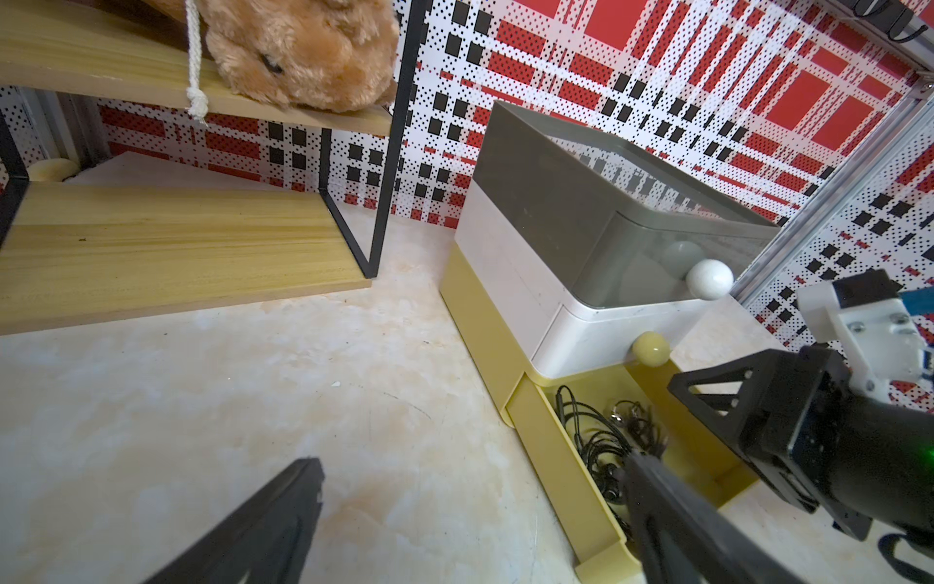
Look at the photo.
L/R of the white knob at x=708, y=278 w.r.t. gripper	Right
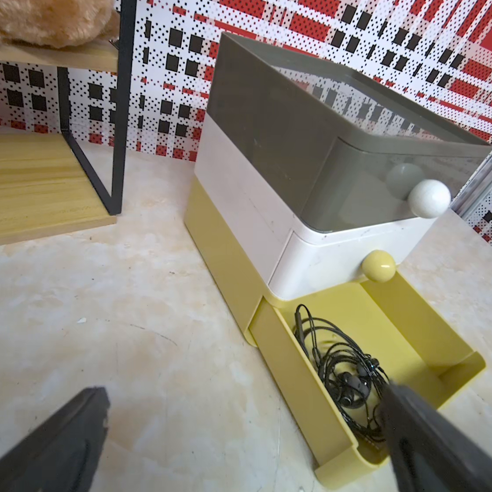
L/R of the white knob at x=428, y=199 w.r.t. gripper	Right
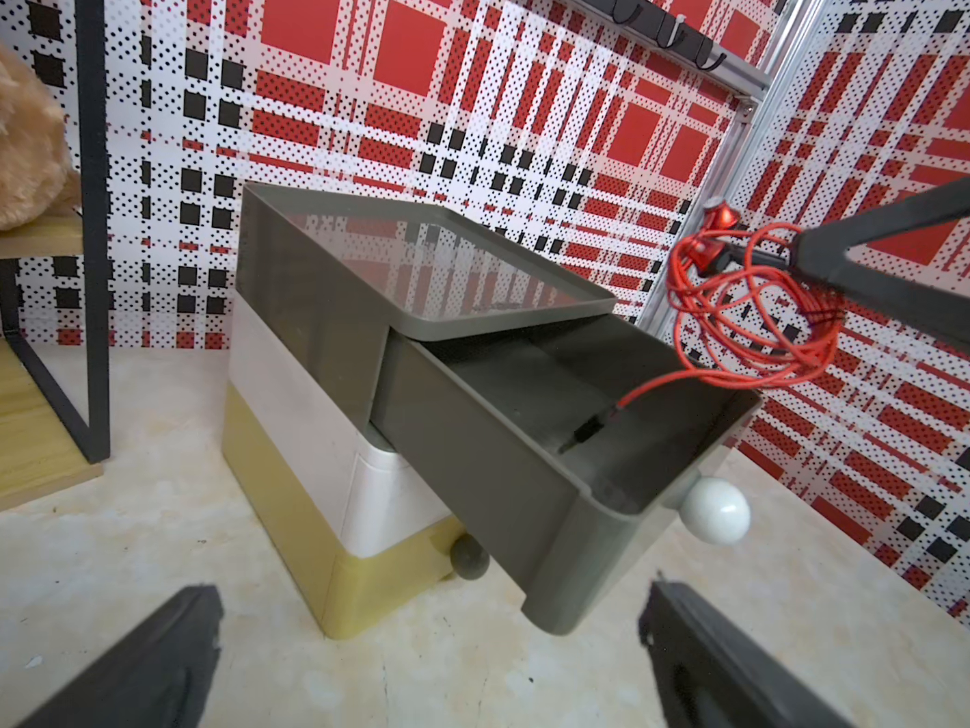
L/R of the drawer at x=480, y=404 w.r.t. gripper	Right
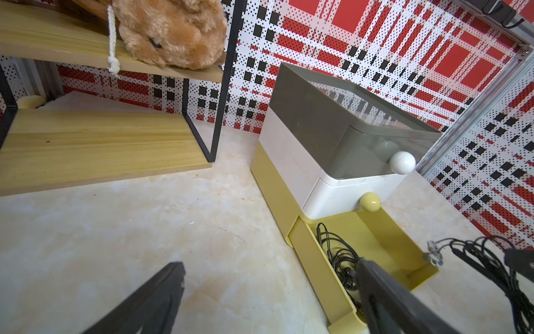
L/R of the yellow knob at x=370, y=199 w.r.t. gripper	Right
